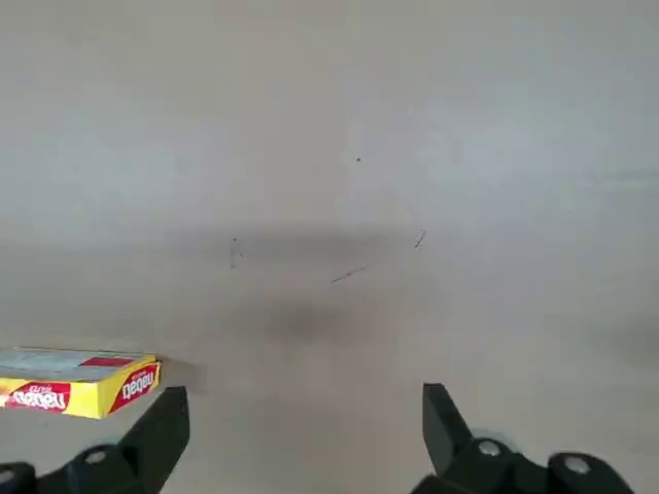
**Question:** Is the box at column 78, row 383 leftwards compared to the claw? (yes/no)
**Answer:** Yes.

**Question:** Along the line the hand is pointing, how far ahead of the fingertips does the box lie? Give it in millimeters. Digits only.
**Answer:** 214

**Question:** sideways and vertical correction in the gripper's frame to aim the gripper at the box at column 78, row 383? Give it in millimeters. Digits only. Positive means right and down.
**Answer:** [-235, 101]

